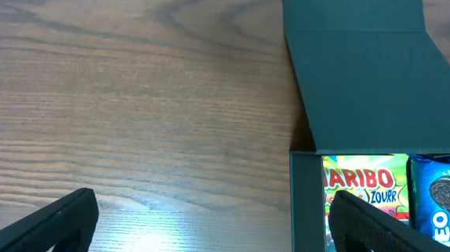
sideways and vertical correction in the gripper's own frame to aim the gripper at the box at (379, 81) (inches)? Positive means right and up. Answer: [7.8, -1.0]
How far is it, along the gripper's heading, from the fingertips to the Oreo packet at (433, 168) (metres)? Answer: 0.161
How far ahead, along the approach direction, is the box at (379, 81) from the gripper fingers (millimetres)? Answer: 216
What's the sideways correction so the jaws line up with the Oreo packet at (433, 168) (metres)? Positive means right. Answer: 0.253
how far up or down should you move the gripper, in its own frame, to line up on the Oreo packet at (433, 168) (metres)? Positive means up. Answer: -0.112
